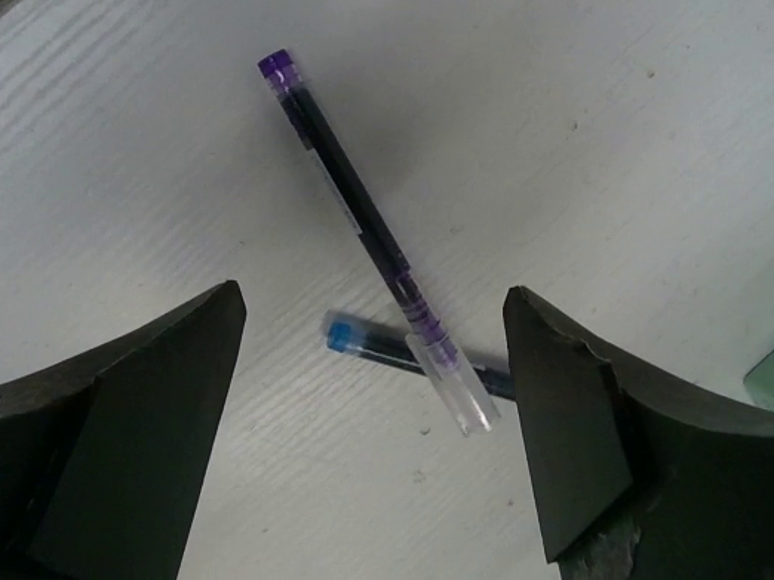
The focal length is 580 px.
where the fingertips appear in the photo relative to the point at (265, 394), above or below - above
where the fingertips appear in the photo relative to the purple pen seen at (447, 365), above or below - above
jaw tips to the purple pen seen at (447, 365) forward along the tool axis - 11 millimeters
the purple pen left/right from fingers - right: 24 millimeters
